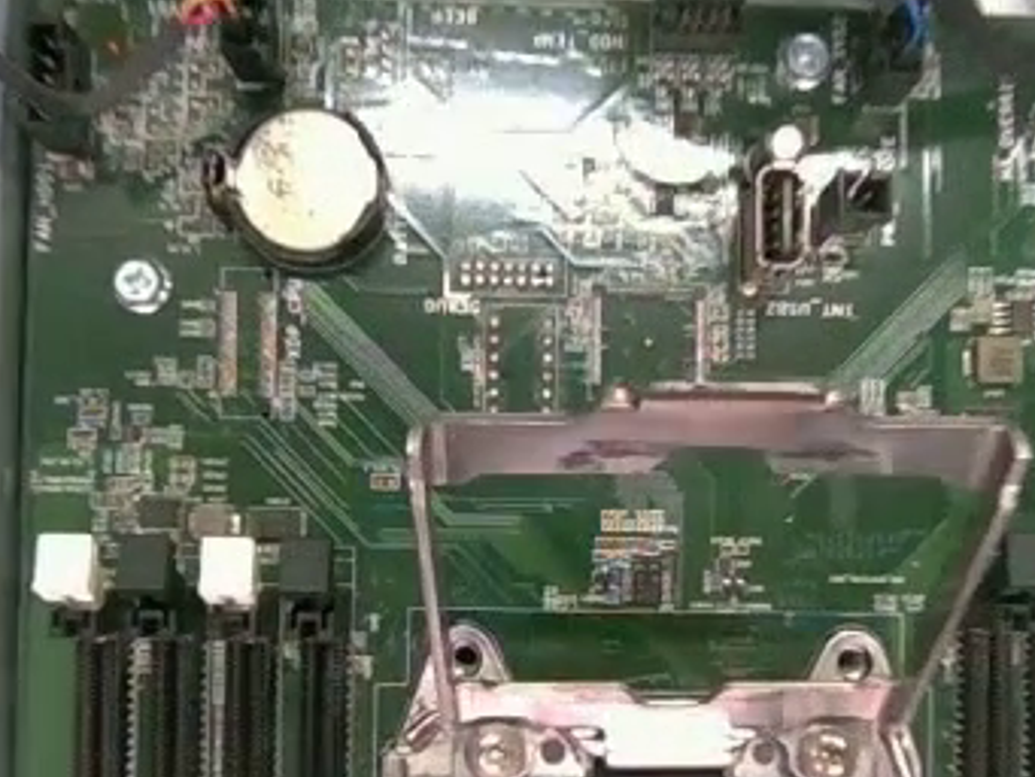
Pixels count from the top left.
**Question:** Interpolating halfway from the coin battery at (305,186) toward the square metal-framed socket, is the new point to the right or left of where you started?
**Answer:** right

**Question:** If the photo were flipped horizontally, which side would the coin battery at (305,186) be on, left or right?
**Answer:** right

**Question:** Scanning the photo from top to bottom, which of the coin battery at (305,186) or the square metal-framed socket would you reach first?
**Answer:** the coin battery

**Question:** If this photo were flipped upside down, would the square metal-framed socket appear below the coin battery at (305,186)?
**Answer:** no

